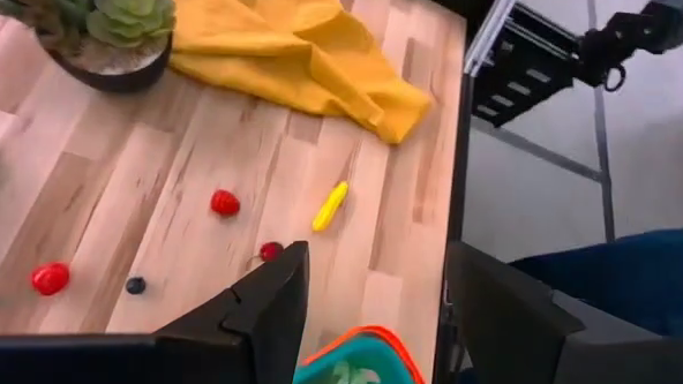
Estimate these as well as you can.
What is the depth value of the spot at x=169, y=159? around 14.3in
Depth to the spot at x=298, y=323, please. around 3.5in
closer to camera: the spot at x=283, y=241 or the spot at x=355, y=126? the spot at x=283, y=241
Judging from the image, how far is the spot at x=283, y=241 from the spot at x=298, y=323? around 11.6in
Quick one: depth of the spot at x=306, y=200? around 15.8in
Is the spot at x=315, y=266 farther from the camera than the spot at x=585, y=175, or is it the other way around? the spot at x=585, y=175
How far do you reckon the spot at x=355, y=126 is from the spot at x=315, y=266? around 6.9in
